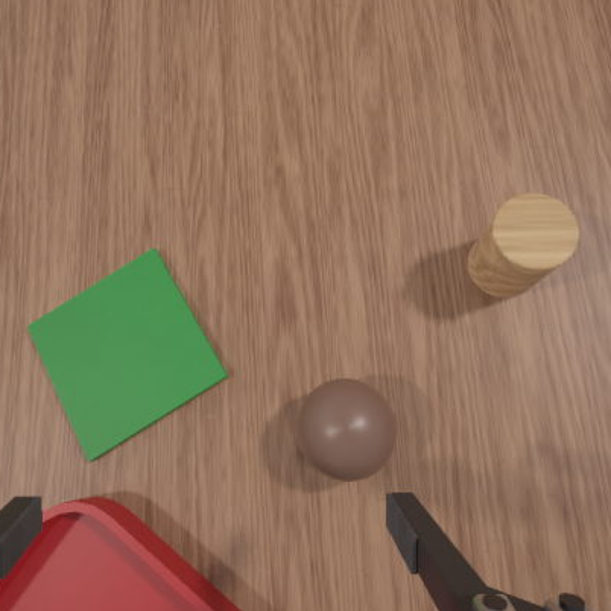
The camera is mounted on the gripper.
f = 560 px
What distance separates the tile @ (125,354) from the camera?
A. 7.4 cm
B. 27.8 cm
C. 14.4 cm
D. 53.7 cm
B.
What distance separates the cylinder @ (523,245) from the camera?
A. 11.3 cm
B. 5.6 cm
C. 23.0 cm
C.
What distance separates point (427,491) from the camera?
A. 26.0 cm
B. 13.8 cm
A.
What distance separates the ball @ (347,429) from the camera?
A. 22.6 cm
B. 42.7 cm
A.
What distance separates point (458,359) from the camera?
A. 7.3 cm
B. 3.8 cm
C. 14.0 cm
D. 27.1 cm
D.
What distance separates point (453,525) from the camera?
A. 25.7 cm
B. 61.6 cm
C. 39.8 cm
A.
